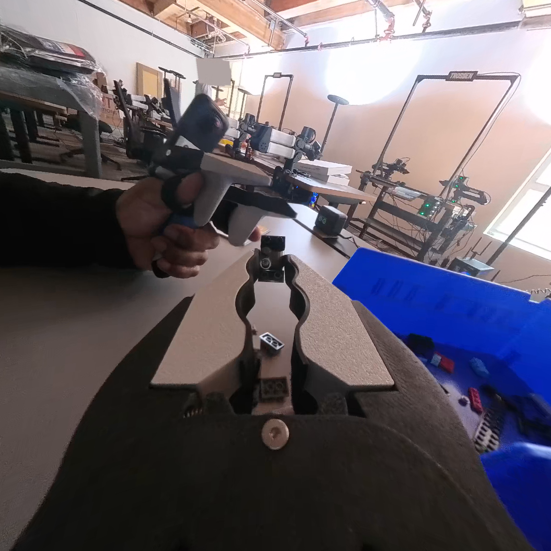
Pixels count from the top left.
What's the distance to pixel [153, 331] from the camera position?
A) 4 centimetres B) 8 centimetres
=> B
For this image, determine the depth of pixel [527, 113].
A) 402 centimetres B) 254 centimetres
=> B
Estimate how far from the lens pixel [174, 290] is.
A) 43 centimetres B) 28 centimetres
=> B
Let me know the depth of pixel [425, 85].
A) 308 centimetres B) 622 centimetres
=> A
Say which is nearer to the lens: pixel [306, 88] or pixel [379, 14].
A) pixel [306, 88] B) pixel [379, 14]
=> B
